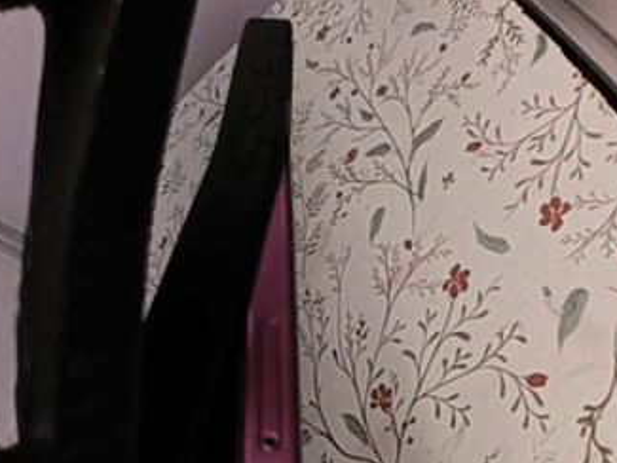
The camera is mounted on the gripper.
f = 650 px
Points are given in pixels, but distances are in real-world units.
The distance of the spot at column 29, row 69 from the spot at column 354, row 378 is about 62.6 centimetres.
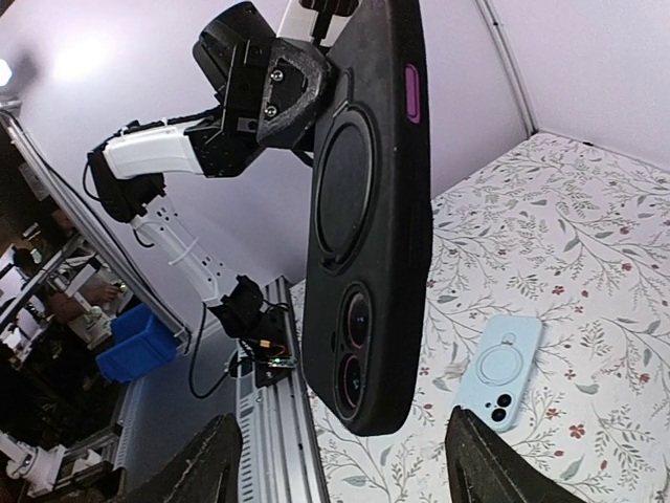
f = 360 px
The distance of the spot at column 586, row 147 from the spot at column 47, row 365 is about 417.4 centimetres.
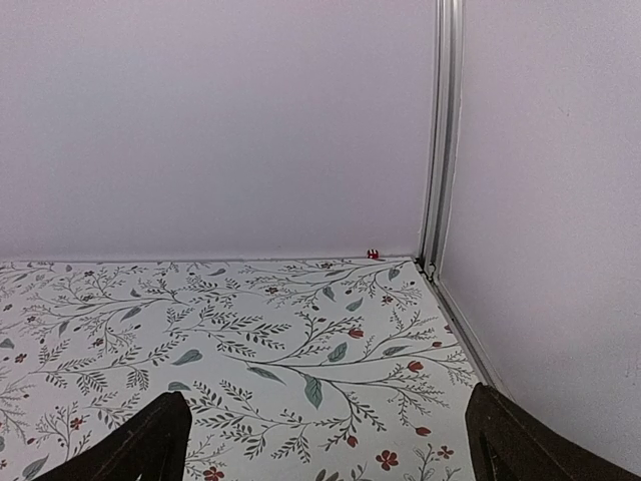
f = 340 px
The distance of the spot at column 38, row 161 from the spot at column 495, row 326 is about 70.8 centimetres.
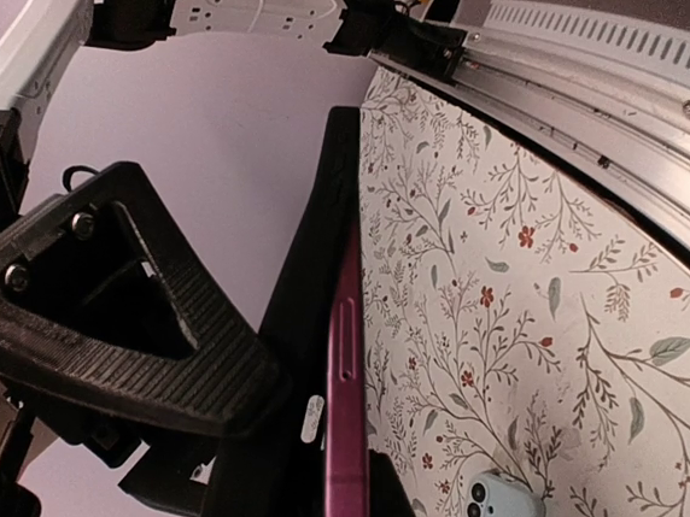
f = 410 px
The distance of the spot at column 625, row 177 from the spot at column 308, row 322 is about 25.4 centimetres.
